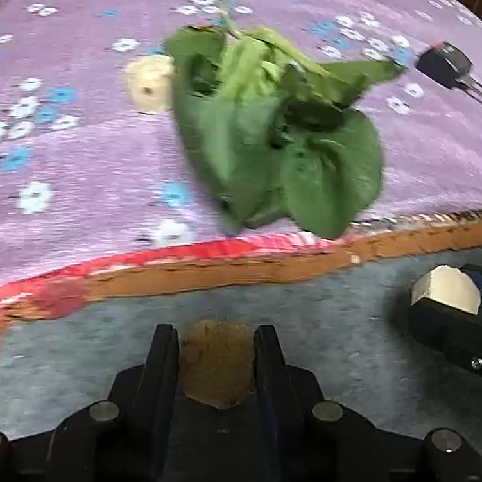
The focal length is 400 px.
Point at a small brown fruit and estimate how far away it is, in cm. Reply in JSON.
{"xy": [218, 370], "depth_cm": 11.4}
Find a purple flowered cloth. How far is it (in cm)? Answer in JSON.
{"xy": [92, 58], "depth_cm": 30.8}
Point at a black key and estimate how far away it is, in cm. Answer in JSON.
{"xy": [454, 67], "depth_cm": 28.7}
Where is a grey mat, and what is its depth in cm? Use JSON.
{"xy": [348, 314], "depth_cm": 16.8}
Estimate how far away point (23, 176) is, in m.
0.224
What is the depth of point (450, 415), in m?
0.141
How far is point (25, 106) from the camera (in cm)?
26.7
